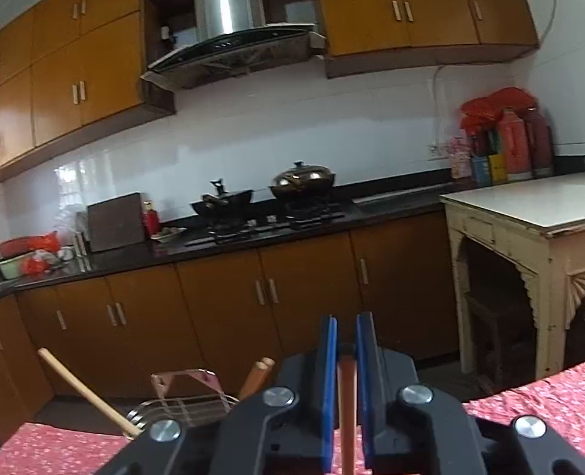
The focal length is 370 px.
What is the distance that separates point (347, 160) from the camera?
192.3 centimetres

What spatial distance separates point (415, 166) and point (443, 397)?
1.97 meters

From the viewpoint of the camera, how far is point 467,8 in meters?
1.38

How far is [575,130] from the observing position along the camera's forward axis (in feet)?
4.27

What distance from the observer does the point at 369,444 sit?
0.07 m

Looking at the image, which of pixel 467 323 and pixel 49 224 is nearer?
pixel 467 323

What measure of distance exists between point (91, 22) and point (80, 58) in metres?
0.21

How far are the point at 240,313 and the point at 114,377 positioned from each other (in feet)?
2.76

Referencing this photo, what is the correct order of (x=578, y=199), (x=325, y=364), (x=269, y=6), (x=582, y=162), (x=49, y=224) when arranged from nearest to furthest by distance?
(x=325, y=364) < (x=578, y=199) < (x=582, y=162) < (x=269, y=6) < (x=49, y=224)

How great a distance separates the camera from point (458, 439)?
0.193 feet

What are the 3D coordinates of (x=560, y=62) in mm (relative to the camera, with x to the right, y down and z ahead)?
(1248, -857, 1258)

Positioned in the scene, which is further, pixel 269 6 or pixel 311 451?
pixel 269 6

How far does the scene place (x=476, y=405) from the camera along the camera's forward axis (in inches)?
17.04

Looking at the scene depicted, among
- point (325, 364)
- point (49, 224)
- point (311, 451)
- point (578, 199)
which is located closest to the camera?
point (311, 451)

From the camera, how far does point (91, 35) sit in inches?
60.91

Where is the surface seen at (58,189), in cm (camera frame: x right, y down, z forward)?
(-160.7, -31.4, 211.1)

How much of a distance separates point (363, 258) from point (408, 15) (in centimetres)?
114.2

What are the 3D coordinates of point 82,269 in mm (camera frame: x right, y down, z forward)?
(-1093, 161, 1667)

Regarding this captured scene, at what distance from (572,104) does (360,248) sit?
124.4 cm

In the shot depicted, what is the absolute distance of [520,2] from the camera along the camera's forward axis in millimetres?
1334

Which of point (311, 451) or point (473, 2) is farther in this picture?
point (473, 2)

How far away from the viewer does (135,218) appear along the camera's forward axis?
2.01m

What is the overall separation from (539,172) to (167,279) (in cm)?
181.6
